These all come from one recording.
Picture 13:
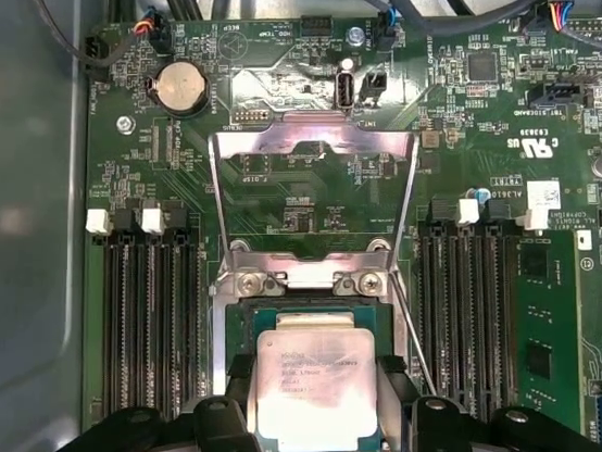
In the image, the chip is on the right.
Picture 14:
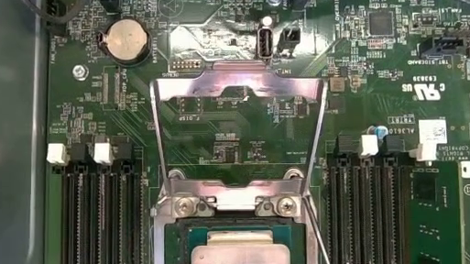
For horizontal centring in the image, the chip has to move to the left.
